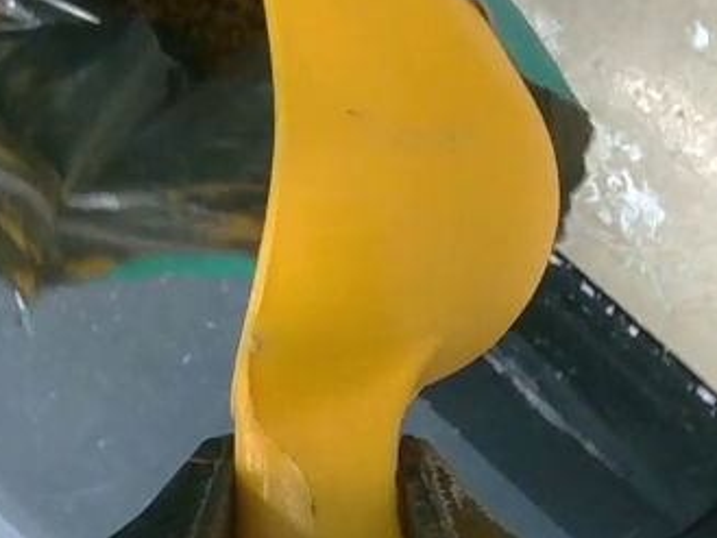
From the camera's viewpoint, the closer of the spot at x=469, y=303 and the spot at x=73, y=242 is the spot at x=469, y=303.
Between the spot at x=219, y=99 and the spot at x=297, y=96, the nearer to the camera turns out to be the spot at x=297, y=96.
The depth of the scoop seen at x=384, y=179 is 11.8 centimeters.
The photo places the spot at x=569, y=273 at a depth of 43.5 centimeters.
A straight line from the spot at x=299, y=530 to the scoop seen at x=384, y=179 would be 4.4 centimeters long.
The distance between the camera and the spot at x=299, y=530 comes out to 11.3 centimeters.
